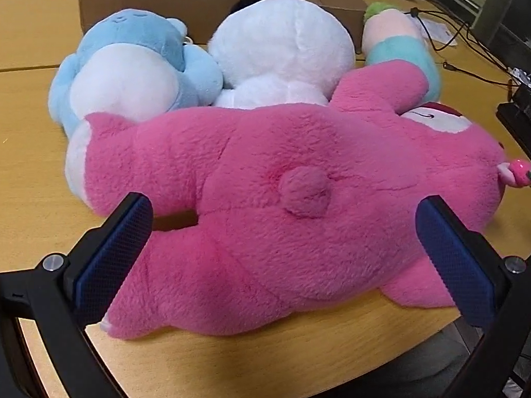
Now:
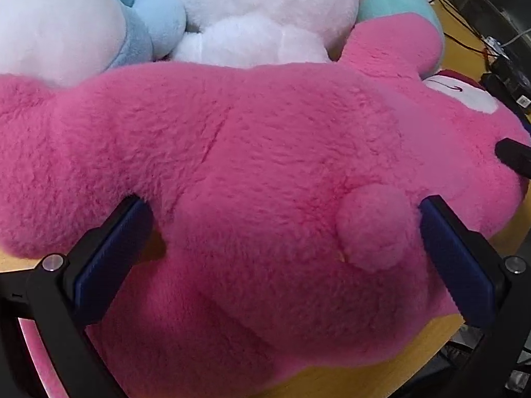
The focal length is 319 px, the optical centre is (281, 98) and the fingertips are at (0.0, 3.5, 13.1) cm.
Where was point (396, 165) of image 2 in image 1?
[329, 159]
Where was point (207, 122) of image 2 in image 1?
[221, 137]
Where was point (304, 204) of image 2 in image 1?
[264, 175]
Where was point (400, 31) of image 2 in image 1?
[380, 75]
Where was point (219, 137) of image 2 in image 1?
[227, 144]
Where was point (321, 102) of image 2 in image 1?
[280, 123]
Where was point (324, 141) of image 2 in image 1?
[278, 143]
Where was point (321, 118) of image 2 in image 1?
[278, 131]
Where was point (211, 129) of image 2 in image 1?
[223, 141]
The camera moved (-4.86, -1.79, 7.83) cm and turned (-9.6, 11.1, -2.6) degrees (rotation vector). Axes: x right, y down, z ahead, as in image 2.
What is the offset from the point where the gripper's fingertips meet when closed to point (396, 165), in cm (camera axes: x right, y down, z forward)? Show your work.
Same point in image 1: (329, 159)
Lens distortion: small
Corrected for the turn = (329, 159) rotated by (9.6, -11.1, 2.6) degrees = (265, 105)
Shift in x = 265 - 396 = -131 px
Pixels from centre = 265 - 281 = -16 px
Depth = (focal length × move right - pixels from centre × move ahead) / shift = (319 × (-4.86) - (-16) × 7.83) / (-131) = (-1550.34 - (-125.28)) / (-131) = -1425.06 / (-131) = 10.9 cm
Right of the camera ≈ 4.1 cm
Down from the camera ≈ 2.4 cm
From the fingertips = (right, down, depth) - fingertips = (4.1, 2.4, 10.9) - (0.0, 3.5, 13.1) = (4.1, -1.1, -2.2) cm
Is that point where the fingertips would close? maybe
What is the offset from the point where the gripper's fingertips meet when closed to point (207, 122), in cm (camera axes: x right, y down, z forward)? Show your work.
Same point in image 1: (221, 137)
Lens distortion: small
Corrected for the turn = (221, 137) rotated by (9.6, -11.1, 2.6) degrees = (154, 80)
Shift in x = 154 - 207 = -53 px
Pixels from centre = 154 - 281 = -127 px
Depth = (focal length × move right - pixels from centre × move ahead) / shift = (319 × (-4.86) - (-127) × 7.83) / (-53) = (-1550.34 - (-994.41)) / (-53) = -555.93 / (-53) = 10.5 cm
Right of the camera = (x - centre x) × depth / focal length = (207 - 281) × 10.5 / 319 = -2.4 cm
Down from the camera = (y - centre y) × depth / focal length = (122 - 98) × 10.5 / 319 = 0.8 cm
From the fingertips = (right, down, depth) - fingertips = (-2.4, 0.8, 10.5) - (0.0, 3.5, 13.1) = (-2.4, -2.7, -2.6) cm
Is that point where the fingertips would close? no
